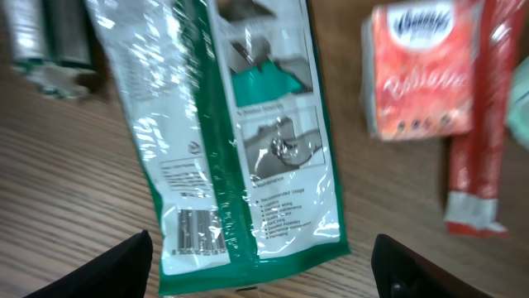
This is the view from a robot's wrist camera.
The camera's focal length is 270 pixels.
Q: To place the orange Kleenex tissue pack at (417,33) at the packet at (213,61), which direction across the image would it travel, left or right?
A: left
Q: Does the gripper overshoot the orange Kleenex tissue pack at (417,33) with its fingertips when it advances 100 mm in its pointing direction? (Y/N)
A: Y
